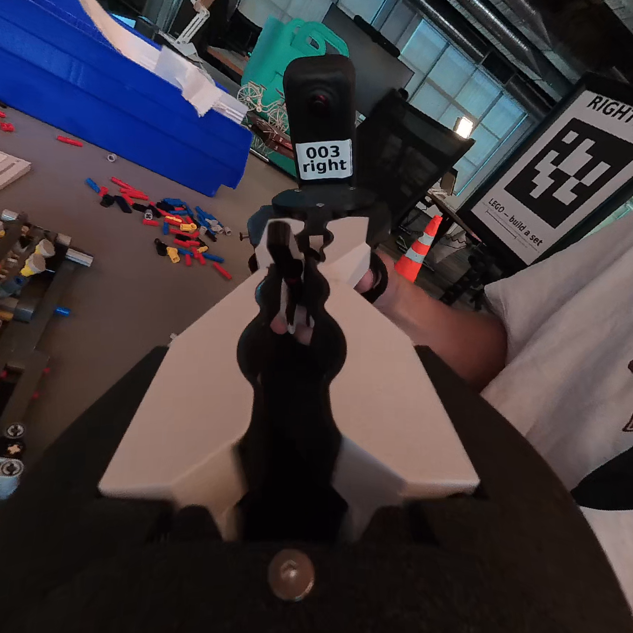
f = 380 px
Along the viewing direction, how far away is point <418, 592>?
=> 0.05 m
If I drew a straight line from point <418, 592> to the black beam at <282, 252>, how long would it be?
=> 0.10 m
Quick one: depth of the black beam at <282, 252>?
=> 0.13 m
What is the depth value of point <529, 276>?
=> 0.42 m
